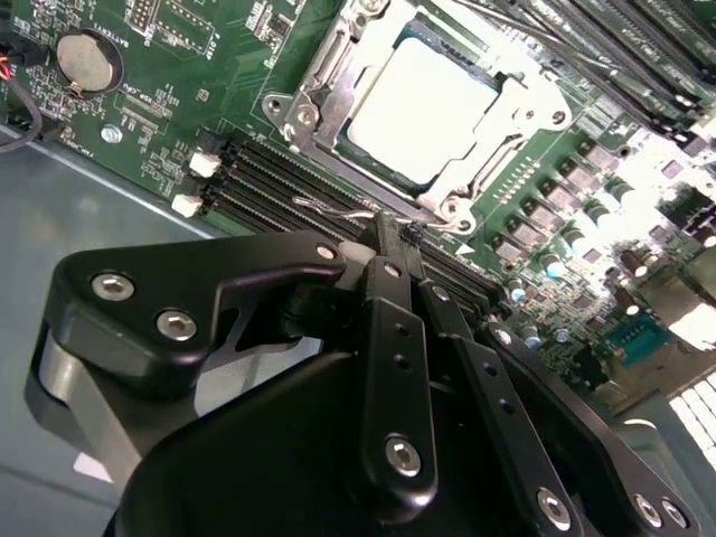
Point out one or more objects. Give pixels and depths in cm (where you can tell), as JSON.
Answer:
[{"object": "cpu cover", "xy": [524, 109], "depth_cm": 16.2}, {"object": "thin wire locking lever", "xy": [359, 214]}]

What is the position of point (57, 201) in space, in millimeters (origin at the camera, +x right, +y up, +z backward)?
(-114, 25, -168)

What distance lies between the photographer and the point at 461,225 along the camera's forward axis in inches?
7.72

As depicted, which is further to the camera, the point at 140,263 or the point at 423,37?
the point at 423,37

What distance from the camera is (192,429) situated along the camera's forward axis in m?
0.062

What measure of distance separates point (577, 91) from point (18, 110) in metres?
0.216

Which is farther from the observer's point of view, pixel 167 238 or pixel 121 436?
pixel 167 238

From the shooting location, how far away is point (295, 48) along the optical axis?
0.160 m

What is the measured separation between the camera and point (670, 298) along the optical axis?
19.2 centimetres

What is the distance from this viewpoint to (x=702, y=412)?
18.3cm

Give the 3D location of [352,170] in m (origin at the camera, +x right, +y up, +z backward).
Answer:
(-0.001, 0.039, -0.182)

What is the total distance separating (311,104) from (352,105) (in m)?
0.016

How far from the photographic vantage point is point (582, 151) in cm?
17.3

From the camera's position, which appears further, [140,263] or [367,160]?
[367,160]

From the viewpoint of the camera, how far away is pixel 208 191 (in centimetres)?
17.7

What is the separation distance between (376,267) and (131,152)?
0.428 feet

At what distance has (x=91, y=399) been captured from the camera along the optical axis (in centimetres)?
6.8

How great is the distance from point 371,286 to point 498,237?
109mm
